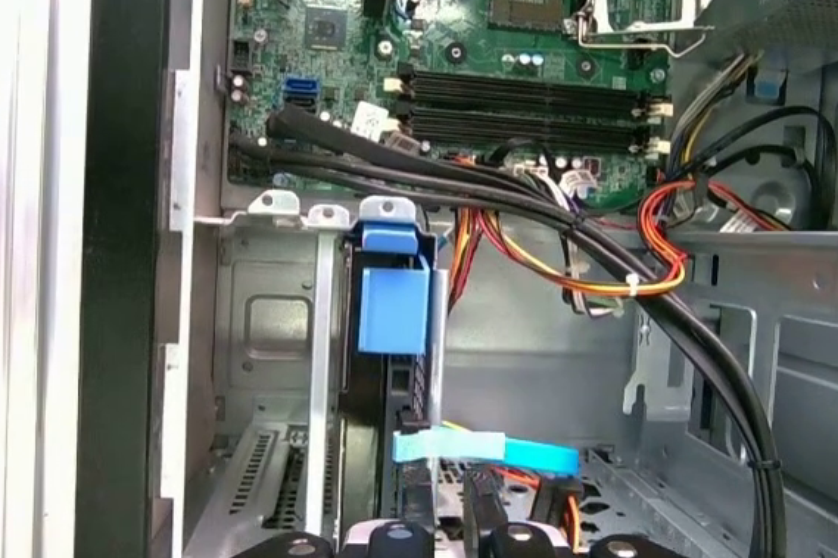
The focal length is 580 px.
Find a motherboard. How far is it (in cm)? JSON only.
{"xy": [405, 19], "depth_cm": 31.5}
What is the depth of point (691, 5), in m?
0.311
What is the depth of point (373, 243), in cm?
17.6
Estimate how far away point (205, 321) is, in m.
0.299
